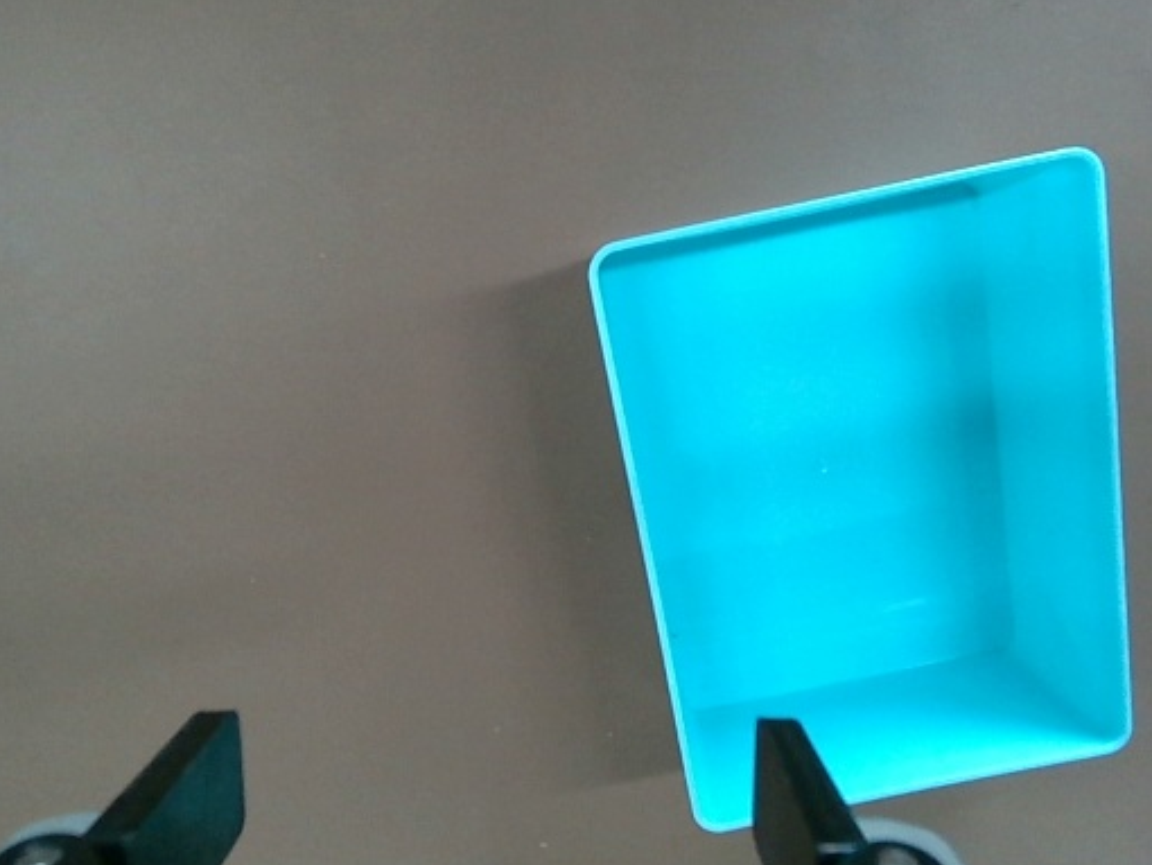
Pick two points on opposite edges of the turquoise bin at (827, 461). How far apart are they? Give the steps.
Actual size: about 25.9 cm
Edge pixels: (641, 541), (1120, 446)
Size in pixels = sqrt((1120 - 641)^2 + (541 - 446)^2) = 488 px
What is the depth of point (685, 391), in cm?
51.6
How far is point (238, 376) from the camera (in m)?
0.51
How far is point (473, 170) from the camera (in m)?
0.48
